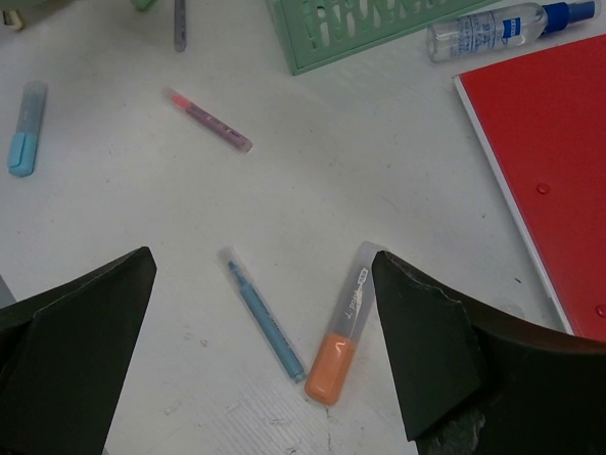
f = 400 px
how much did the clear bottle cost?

can't tell from the photo

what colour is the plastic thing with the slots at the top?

it's green.

From the tips of the fingers, how far is it to the red notebook seen at (555,169)?

It measures 25 centimeters.

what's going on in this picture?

a gripper is held over a pale surface with some pens and markers scattered on it, along with a clear bottle, a green plastic item with slots and a flat red item.

